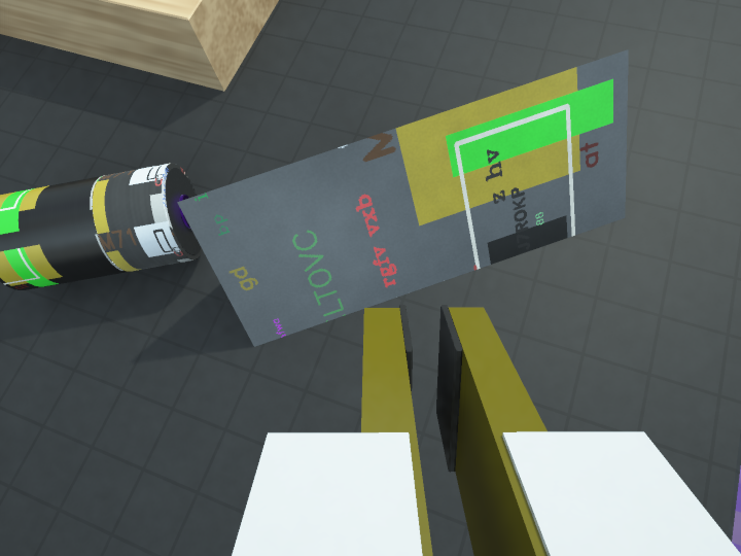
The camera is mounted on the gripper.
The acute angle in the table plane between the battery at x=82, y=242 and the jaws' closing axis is 8 degrees.
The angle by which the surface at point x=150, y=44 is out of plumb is 0 degrees.
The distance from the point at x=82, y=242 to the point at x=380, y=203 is 9.4cm.
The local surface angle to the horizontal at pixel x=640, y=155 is 0 degrees.
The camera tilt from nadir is 23 degrees.
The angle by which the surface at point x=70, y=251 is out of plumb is 36 degrees.
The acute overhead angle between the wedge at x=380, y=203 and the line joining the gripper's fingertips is 18 degrees.
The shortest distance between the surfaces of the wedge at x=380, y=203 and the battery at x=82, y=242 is 1.1cm.
